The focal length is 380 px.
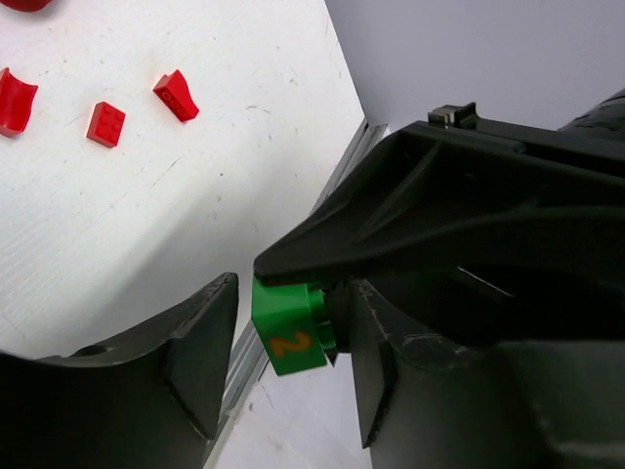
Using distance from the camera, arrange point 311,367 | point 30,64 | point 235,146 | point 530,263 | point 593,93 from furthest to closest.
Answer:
point 593,93, point 235,146, point 30,64, point 311,367, point 530,263

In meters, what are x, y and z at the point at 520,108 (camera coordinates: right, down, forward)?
(0.318, -0.191, 0.563)

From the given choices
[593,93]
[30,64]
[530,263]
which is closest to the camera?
[530,263]

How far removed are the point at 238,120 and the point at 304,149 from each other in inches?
4.37

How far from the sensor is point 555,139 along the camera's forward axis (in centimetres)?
11.9

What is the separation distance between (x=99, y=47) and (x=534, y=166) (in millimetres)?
265

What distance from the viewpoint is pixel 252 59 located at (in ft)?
1.23

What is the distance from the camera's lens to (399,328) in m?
0.09

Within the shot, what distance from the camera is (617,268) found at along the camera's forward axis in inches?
3.61

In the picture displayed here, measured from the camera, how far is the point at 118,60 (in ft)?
0.85

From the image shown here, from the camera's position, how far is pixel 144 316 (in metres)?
0.27

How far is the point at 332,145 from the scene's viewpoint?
0.51 metres

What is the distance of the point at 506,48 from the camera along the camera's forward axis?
51.6 cm

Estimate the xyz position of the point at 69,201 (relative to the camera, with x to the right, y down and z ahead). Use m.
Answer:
(-0.143, -0.022, 0.231)

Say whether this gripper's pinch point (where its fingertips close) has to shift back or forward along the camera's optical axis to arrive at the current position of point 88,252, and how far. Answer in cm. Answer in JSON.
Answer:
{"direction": "forward", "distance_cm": 9.0}

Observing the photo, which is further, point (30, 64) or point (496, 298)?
point (30, 64)

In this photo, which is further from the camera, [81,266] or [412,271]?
[81,266]

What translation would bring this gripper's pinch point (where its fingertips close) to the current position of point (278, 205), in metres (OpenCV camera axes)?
(-0.023, -0.051, 0.258)

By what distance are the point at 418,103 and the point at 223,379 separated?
1.944 ft

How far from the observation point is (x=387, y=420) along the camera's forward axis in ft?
0.24

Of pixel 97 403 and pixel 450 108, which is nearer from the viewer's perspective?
pixel 97 403

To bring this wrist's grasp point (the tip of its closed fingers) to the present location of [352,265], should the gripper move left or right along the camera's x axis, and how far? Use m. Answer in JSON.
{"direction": "right", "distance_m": 0.020}

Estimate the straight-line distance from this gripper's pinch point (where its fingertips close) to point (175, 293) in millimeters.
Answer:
175

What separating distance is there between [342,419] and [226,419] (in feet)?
0.75

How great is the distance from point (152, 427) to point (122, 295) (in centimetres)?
21.1

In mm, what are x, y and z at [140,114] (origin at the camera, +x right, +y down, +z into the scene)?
(-118, -88, 272)

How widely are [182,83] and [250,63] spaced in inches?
4.38
